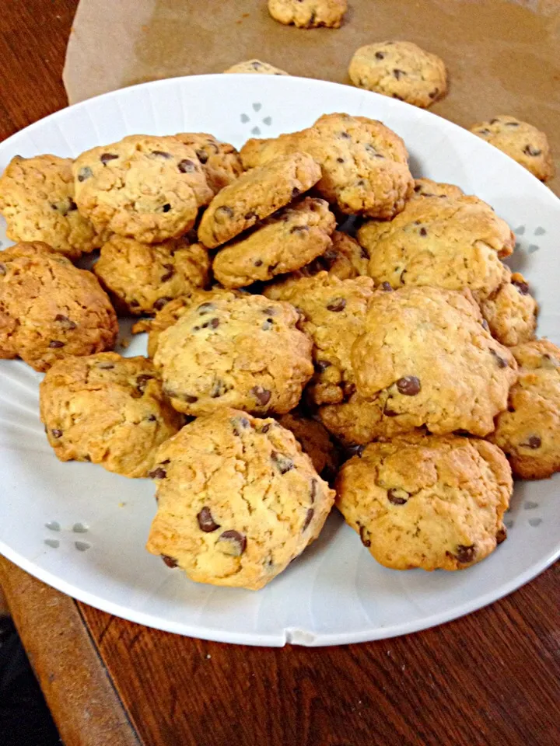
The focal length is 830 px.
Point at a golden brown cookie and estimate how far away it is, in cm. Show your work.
Pixel: (235, 500)
Endpoints: (162, 556), (300, 450)
Apparent size = sqrt((300 - 162)**2 + (556 - 450)**2) = 174 px
Physical size ~ 5.7 cm
Distance = focal length * physical size / apparent size = 830 * 5.7 / 174 = 27.2 cm
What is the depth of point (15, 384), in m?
0.323
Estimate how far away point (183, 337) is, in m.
0.305
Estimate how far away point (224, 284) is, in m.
0.327
